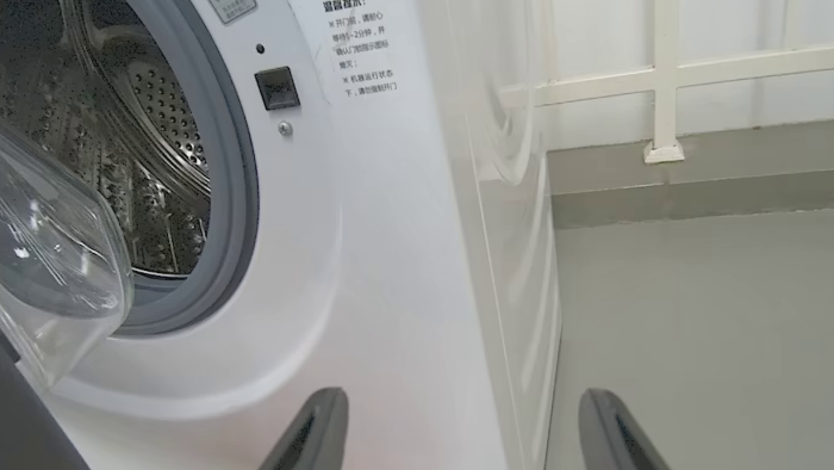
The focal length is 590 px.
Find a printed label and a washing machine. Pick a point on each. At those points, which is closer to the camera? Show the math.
Printed label: at (356, 17), depth ≈ 29.4 cm
Washing machine: at (246, 41), depth ≈ 33.2 cm
Comparison: 29.4 < 33.2
Closer to the camera: printed label
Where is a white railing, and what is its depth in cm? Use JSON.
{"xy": [802, 59], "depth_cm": 102.8}
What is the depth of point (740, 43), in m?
1.080
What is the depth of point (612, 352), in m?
0.817
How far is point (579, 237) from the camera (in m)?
1.105
